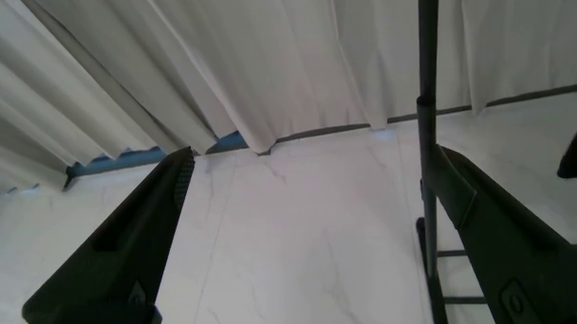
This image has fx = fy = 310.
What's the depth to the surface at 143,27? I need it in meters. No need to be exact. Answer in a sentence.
The depth is 1.2 m.
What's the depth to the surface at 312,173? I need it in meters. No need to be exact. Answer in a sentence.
The depth is 1.4 m.
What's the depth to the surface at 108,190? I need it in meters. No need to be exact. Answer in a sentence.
The depth is 1.8 m.
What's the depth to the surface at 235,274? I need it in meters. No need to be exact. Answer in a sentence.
The depth is 1.2 m.
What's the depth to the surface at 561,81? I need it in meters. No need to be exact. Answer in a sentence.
The depth is 1.2 m.
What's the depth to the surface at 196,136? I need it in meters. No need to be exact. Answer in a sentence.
The depth is 1.6 m.
